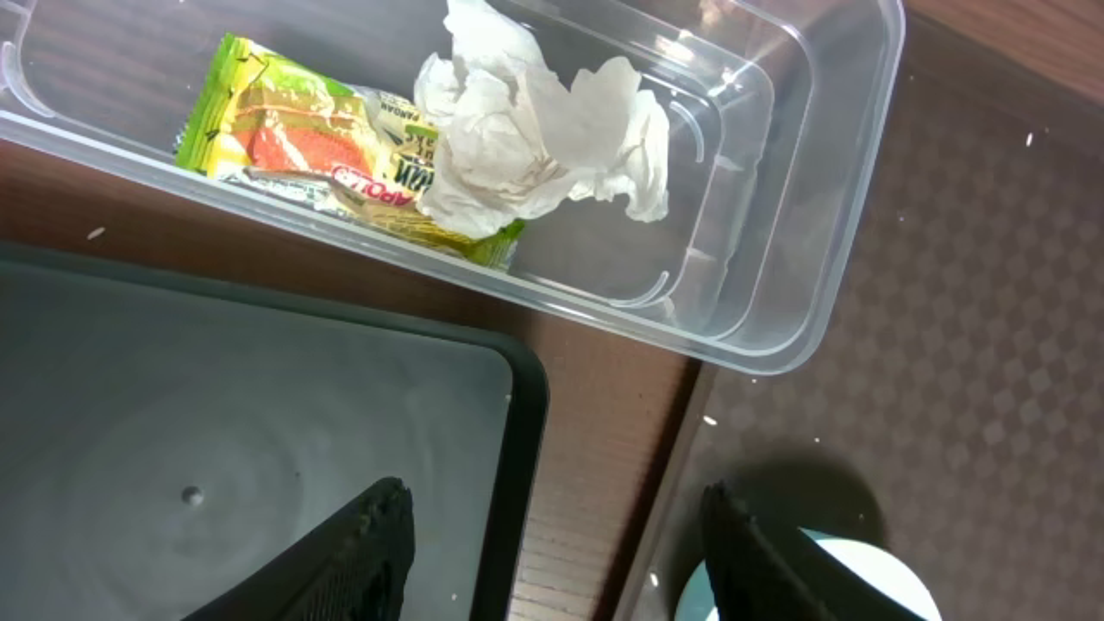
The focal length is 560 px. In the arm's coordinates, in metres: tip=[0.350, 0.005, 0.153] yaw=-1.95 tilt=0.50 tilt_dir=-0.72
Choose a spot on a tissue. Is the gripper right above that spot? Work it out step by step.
Tissue: pixel (545, 144)
Where the gripper would land: (487, 390)
Error right in the image ≈ 0.014 m
Error up in the image ≈ 0.093 m
Image right, in the arm's axes = (cos(yaw), sin(yaw)) = (cos(-1.95), sin(-1.95)) = (-0.370, -0.929)
Image up, in the arm's axes = (-sin(yaw), cos(yaw)) = (0.929, -0.370)
Move = error right × image right + error up × image up = 0.014 × (-0.370, -0.929) + 0.093 × (0.929, -0.370) = (0.081, -0.047) m
Target = tip + move = (0.350, 0.005) + (0.081, -0.047) = (0.431, -0.042) m
Length of the move = √(0.081² + (-0.047)²) = 0.094 m
Lined up (within 0.02 m)? 0.094 ≥ 0.02, so no
